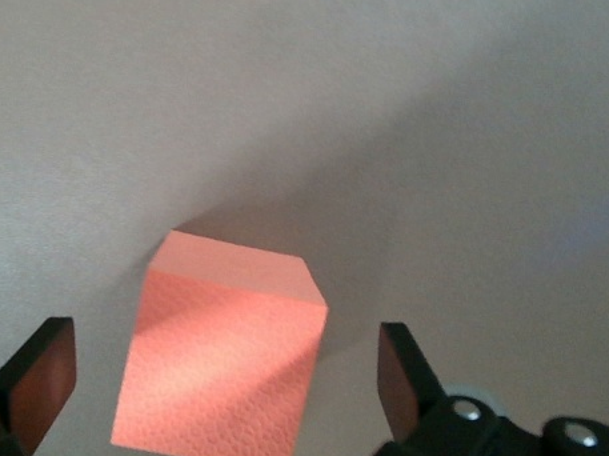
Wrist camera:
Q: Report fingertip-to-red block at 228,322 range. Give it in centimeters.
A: Around 0.8 cm.
